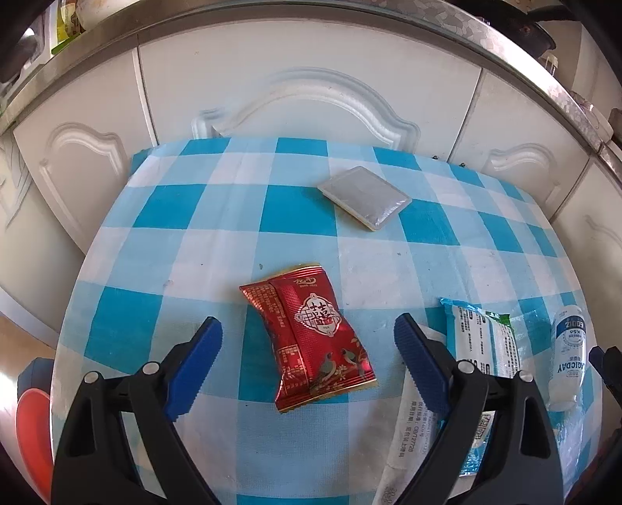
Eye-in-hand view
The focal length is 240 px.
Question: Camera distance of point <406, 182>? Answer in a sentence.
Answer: From the viewpoint of this photo, point <406, 182> is 22.5 centimeters away.

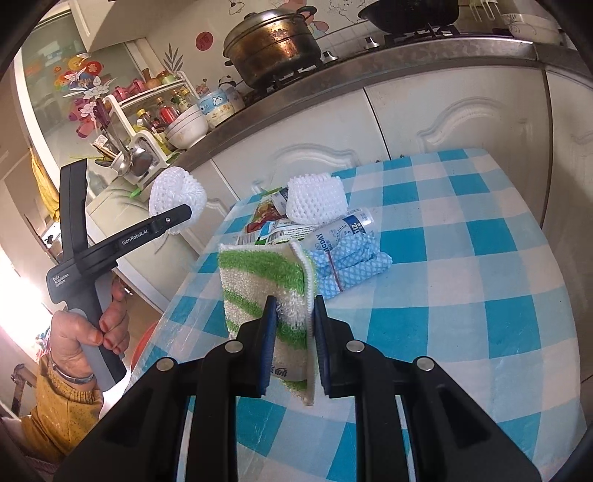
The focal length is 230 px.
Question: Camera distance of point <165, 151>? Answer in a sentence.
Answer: From the viewpoint of this photo, point <165, 151> is 58.1 centimeters away.

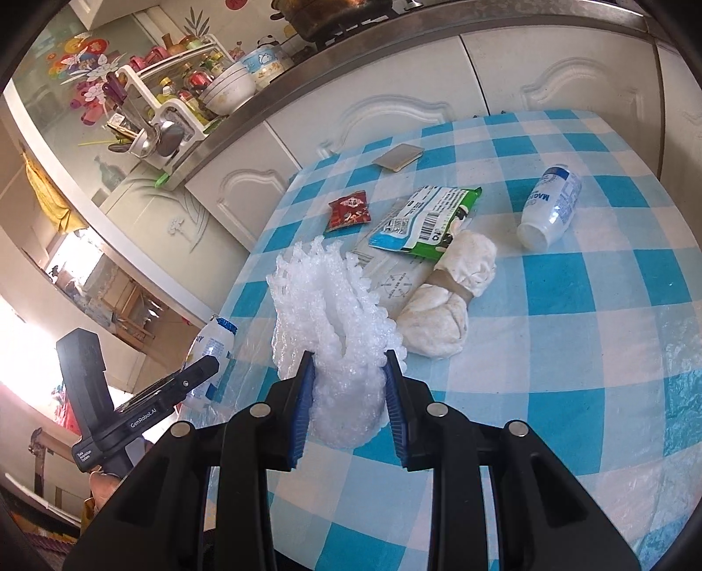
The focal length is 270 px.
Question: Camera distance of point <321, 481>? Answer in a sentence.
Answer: From the viewpoint of this photo, point <321, 481> is 16.1 centimeters away.

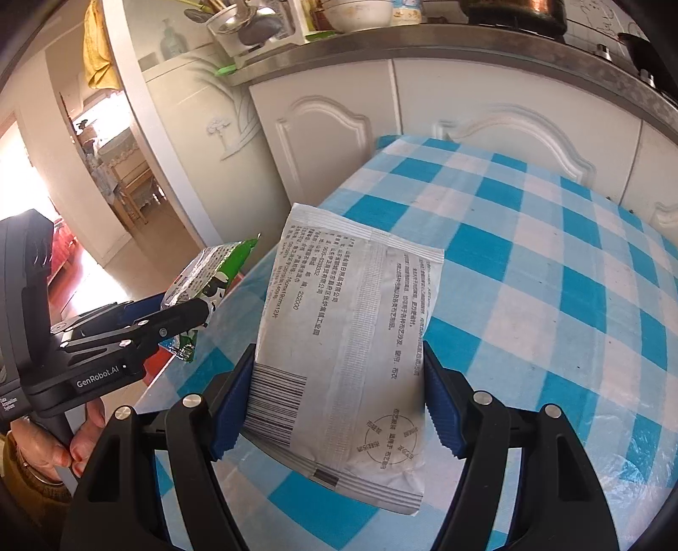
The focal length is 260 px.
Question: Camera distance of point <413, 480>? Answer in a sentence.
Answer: From the viewpoint of this photo, point <413, 480> is 7.4 centimeters away.

